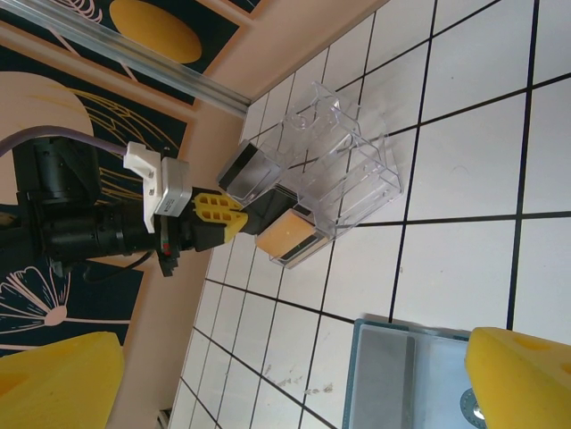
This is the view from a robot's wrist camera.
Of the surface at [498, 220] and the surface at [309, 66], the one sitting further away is the surface at [309, 66].
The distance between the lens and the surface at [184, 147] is 811 millimeters.
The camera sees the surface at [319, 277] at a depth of 414 millimeters.
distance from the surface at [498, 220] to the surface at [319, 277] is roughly 208 millimeters
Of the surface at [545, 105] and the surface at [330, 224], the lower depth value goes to the surface at [545, 105].
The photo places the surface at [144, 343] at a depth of 741 millimeters.
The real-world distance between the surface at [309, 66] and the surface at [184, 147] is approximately 360 millimeters.
